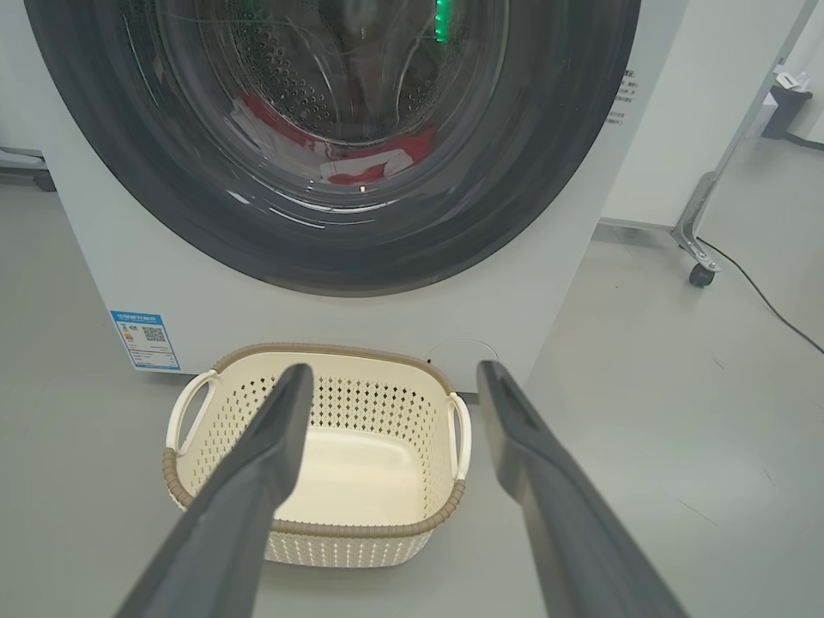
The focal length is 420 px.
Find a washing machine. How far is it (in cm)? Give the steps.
Pixel: (332, 160)
Edges: (60, 195), (606, 195)
Size in pixels = 606 - 60 = 546 px
Real size ≈ 56.3 cm
Depth = focal length × real size / size in pixels = 420 × 56.3 / 546 = 43.3 cm
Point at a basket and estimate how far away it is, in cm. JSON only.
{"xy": [378, 492], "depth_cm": 51.2}
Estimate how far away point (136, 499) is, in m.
0.46
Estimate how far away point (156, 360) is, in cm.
58.4
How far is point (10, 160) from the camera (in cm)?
88.6
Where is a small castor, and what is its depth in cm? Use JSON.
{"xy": [702, 275], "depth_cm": 104.0}
